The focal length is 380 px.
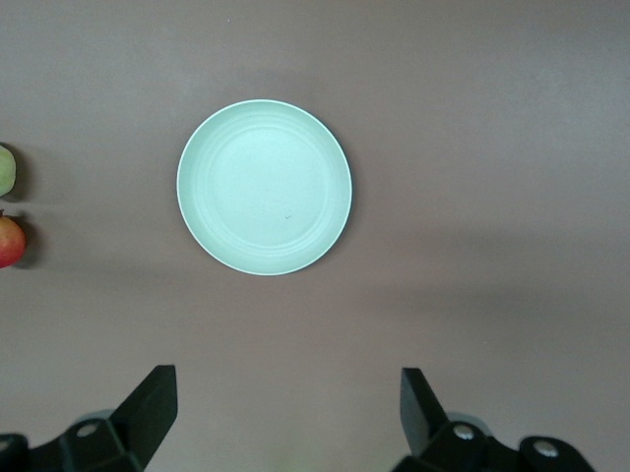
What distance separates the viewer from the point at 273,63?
1.566ft

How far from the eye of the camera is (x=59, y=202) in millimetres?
533

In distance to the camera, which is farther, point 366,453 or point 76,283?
point 366,453

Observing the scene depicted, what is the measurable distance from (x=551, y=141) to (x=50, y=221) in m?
0.691

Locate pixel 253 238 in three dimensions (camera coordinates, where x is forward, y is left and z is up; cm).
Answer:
(52.3, 8.8, -0.1)

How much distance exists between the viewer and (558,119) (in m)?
0.476

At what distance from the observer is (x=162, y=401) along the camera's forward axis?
0.136 meters

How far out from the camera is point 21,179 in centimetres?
52.8

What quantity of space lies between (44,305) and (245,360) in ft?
1.035

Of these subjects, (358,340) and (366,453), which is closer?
(358,340)

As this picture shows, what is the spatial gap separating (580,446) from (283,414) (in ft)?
1.491

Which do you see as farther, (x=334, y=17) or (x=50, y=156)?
(x=50, y=156)

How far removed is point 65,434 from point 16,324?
62.3 centimetres

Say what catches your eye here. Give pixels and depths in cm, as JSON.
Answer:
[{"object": "green plate", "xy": [264, 188], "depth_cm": 50.8}]

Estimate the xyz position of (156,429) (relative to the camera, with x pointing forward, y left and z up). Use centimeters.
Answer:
(13.0, 5.6, -6.6)

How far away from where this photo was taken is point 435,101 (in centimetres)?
47.8

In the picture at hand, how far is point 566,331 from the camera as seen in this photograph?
21.19 inches

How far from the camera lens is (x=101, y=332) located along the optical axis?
0.577 metres
